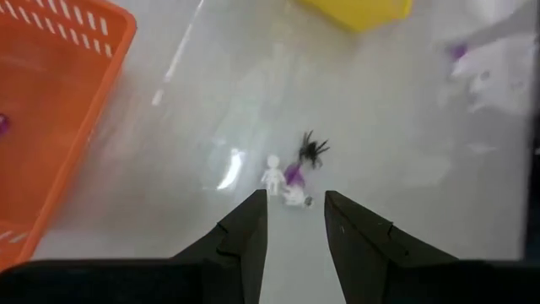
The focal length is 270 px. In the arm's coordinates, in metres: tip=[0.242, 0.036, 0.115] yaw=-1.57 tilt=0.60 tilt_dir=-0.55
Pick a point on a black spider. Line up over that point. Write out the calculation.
Black spider: at (312, 150)
Spot straight below the gripper: (234, 199)
Gap right in the picture ~ 0.071 m
Gap up in the picture ~ 0.044 m
Picture right, in the arm's axes = (cos(yaw), sin(yaw)) = (cos(-1.57), sin(-1.57)) = (0.001, -1.000)
Picture up, in the arm's axes = (-sin(yaw), cos(yaw)) = (1.000, 0.001)
Move = gap right * picture right + gap up * picture up = 0.071 * (0.001, -1.000) + 0.044 * (1.000, 0.001) = (0.044, -0.071) m
Goal = tip + move = (0.242, 0.036) + (0.044, -0.071) = (0.286, -0.035) m
Length of the move = sqrt(0.044**2 + (-0.071)**2) = 0.084 m
Lined up before the move (within 0.02 m)? 0.084 >= 0.02, so no
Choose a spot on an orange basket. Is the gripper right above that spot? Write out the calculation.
Orange basket: at (66, 37)
Spot straight below the gripper: (234, 199)
Gap right in the picture ~ -0.121 m
Gap up in the picture ~ 0.106 m
Picture right, in the arm's axes = (cos(yaw), sin(yaw)) = (cos(-1.57), sin(-1.57)) = (0.001, -1.000)
Picture up, in the arm's axes = (-sin(yaw), cos(yaw)) = (1.000, 0.001)
Move = gap right * picture right + gap up * picture up = -0.121 * (0.001, -1.000) + 0.106 * (1.000, 0.001) = (0.106, 0.121) m
Goal = tip + move = (0.242, 0.036) + (0.106, 0.121) = (0.348, 0.157) m
Length of the move = sqrt(0.106**2 + 0.121**2) = 0.161 m
Lined up (within 0.02 m)? 0.161 >= 0.02, so no
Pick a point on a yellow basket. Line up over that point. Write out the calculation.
Yellow basket: at (363, 13)
Spot straight below the gripper: (234, 199)
Gap right in the picture ~ 0.110 m
Gap up in the picture ~ 0.171 m
Picture right, in the arm's axes = (cos(yaw), sin(yaw)) = (cos(-1.57), sin(-1.57)) = (0.001, -1.000)
Picture up, in the arm's axes = (-sin(yaw), cos(yaw)) = (1.000, 0.001)
Move = gap right * picture right + gap up * picture up = 0.110 * (0.001, -1.000) + 0.171 * (1.000, 0.001) = (0.171, -0.110) m
Goal = tip + move = (0.242, 0.036) + (0.171, -0.110) = (0.413, -0.074) m
Length of the move = sqrt(0.171**2 + (-0.110)**2) = 0.203 m
Lined up before the move (within 0.02 m)? 0.203 >= 0.02, so no
